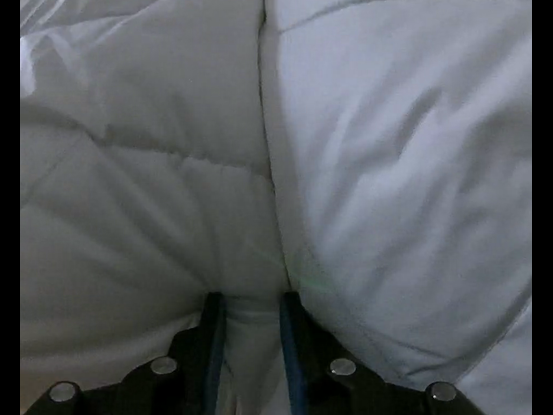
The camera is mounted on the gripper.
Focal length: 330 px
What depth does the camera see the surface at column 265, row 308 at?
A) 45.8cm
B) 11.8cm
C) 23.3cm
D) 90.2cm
B) 11.8cm

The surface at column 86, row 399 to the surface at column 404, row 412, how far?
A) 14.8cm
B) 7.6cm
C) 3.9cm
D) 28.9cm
B) 7.6cm

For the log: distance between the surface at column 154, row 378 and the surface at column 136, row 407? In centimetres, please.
1.0cm

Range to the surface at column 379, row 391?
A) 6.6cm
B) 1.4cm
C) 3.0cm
A) 6.6cm

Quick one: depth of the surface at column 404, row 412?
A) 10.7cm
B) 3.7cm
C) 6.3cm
C) 6.3cm

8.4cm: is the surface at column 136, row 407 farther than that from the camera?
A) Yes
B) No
B) No

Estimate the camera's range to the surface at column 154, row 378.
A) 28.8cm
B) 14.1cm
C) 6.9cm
C) 6.9cm

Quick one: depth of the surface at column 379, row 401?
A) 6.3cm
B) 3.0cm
A) 6.3cm

